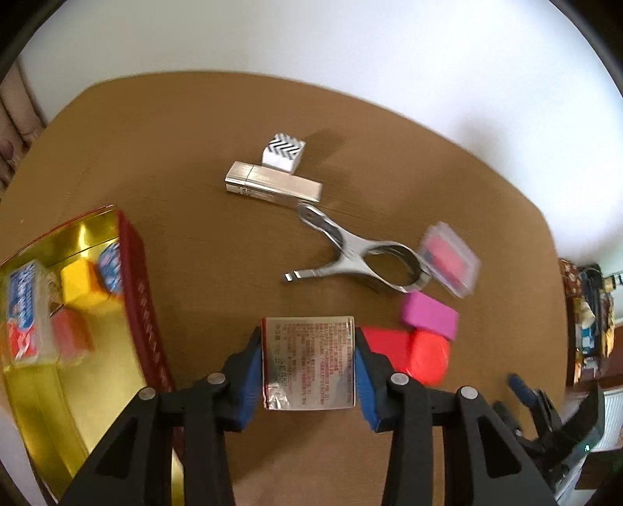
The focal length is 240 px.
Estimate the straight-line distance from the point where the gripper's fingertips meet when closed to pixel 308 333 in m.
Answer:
0.024

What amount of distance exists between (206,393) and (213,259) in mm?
131

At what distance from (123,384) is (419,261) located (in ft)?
0.906

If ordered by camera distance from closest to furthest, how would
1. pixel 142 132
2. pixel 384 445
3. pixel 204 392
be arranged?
pixel 204 392 → pixel 384 445 → pixel 142 132

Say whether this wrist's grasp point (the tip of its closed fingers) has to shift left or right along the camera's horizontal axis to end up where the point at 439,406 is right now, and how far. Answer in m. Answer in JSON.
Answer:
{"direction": "right", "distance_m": 0.045}

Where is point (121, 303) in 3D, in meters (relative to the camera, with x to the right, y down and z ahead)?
(-0.152, 0.030, 0.151)

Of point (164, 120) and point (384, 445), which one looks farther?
point (164, 120)

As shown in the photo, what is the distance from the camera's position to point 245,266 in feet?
0.607

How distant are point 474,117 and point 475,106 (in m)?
0.023

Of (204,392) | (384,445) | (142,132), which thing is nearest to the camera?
(204,392)

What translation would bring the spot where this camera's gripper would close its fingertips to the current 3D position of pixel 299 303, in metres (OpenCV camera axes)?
(-0.007, -0.007, 0.055)

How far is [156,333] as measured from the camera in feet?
0.481

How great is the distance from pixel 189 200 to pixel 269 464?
233 millimetres

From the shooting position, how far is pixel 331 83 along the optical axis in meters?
0.301

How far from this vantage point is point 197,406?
60 millimetres

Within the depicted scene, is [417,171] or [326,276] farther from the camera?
[417,171]

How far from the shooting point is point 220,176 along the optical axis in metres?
0.204

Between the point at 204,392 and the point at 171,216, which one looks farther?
the point at 171,216

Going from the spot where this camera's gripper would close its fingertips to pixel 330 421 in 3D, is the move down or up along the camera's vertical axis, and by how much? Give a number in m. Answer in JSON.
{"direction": "down", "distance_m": 0.087}

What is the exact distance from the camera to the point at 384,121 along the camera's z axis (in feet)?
0.934

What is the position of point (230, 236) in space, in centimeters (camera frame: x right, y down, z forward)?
(-6.4, -2.5, 18.9)

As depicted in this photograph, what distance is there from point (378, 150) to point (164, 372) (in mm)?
310

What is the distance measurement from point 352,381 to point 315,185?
0.159 m

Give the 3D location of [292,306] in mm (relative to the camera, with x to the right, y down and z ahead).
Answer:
(-12, 31, 184)

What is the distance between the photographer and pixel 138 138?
198 mm

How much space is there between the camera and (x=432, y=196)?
25.7cm

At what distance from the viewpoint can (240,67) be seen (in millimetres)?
279
